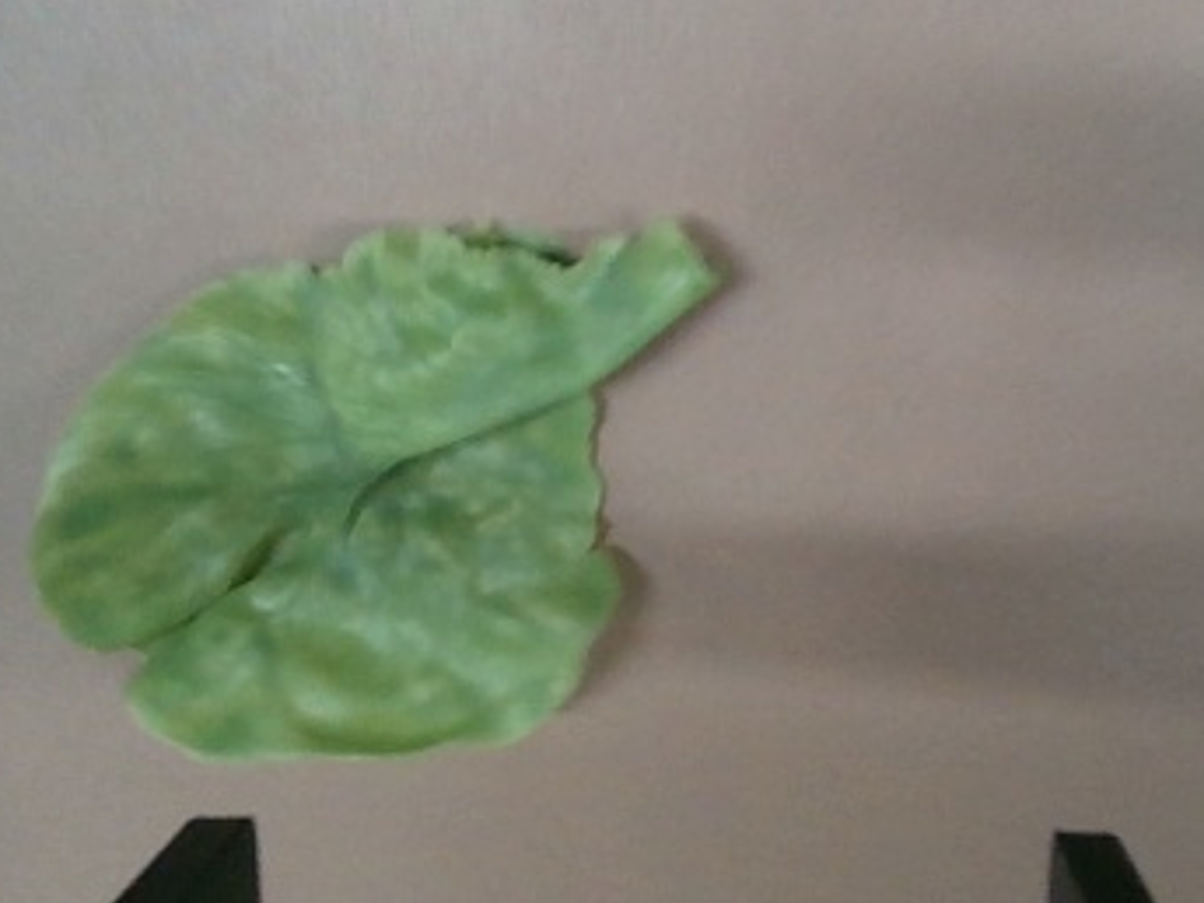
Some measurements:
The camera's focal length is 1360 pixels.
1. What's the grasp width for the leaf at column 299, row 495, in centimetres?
10.2 centimeters wide.
